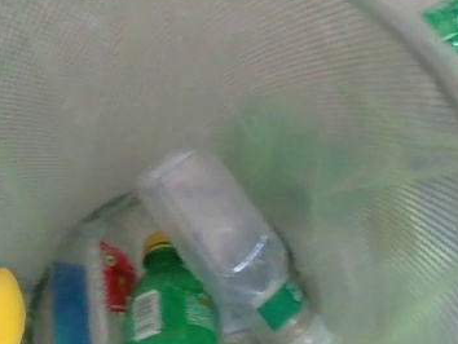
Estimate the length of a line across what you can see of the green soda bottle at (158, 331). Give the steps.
True size ≈ 6.1 cm
Edges: (124, 336), (217, 323)
Apparent size = √((217 − 124)² + (336 − 323)²) = 94 px
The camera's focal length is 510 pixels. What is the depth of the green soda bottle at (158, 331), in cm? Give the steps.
Depth = focal length × true size / apparent size = 510 × 6.1 / 94 = 33.1 cm
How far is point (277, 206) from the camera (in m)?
0.364
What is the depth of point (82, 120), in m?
0.308
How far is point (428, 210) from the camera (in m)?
0.208
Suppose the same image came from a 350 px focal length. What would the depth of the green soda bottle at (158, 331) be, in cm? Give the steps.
Depth = focal length × true size / apparent size = 350 × 6.1 / 94 = 22.7 cm
